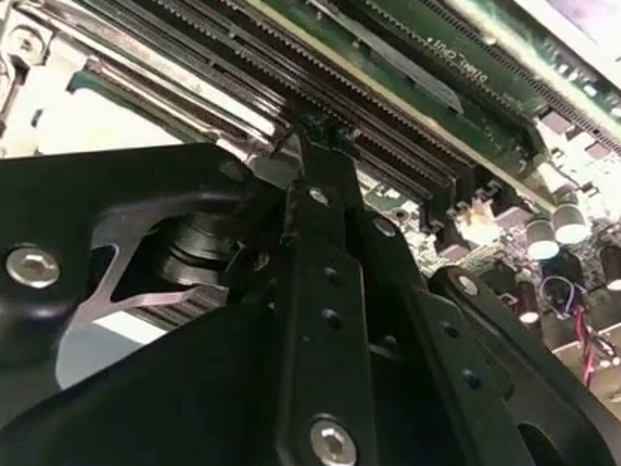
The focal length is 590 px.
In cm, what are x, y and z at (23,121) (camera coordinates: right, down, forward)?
(-8.2, -3.2, 16.1)

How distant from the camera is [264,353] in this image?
79 mm

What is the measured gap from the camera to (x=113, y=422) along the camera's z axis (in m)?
0.062

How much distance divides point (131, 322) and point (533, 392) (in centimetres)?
18.4

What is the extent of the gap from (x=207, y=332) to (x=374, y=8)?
8.6cm

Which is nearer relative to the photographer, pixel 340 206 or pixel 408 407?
pixel 408 407

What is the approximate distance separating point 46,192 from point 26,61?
0.087 metres

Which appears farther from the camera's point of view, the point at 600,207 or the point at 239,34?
the point at 600,207

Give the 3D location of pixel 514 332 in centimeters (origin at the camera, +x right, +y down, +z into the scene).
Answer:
(3.7, 1.8, 11.2)

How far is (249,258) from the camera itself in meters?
0.113

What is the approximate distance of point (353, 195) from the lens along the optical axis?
5.14 inches

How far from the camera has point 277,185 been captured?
0.412 ft

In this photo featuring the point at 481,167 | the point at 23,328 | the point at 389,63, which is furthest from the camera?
the point at 481,167

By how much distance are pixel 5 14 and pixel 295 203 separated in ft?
0.299

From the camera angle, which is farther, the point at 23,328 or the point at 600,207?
the point at 600,207

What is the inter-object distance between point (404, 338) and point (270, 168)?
55mm

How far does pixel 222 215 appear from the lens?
4.34 inches

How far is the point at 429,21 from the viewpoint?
0.430 ft

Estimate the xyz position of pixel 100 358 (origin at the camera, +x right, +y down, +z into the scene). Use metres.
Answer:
(-0.084, 0.050, 0.237)

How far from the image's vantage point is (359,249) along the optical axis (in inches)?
4.52

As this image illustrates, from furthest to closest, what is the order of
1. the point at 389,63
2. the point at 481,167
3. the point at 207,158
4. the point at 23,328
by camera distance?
1. the point at 481,167
2. the point at 389,63
3. the point at 207,158
4. the point at 23,328

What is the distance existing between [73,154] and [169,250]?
26mm

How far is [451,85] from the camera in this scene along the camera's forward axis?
14.3 cm
